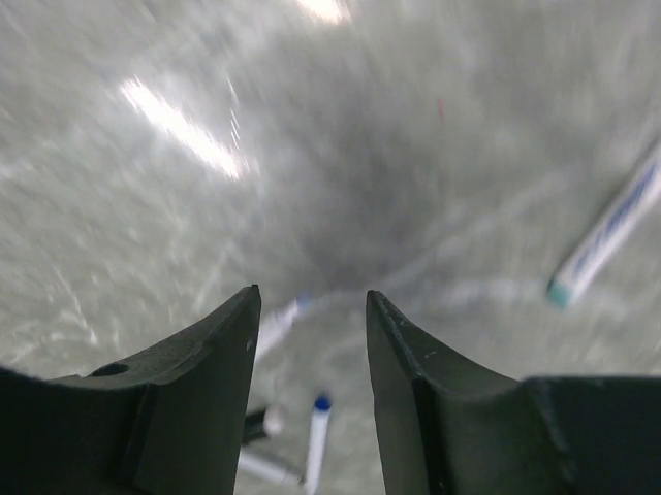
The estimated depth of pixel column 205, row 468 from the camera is 86 millimeters.
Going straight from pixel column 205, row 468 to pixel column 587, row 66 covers 195 millimeters.
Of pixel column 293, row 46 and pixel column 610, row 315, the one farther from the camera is pixel column 610, row 315.
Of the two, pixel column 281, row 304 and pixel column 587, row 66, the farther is pixel column 281, row 304.
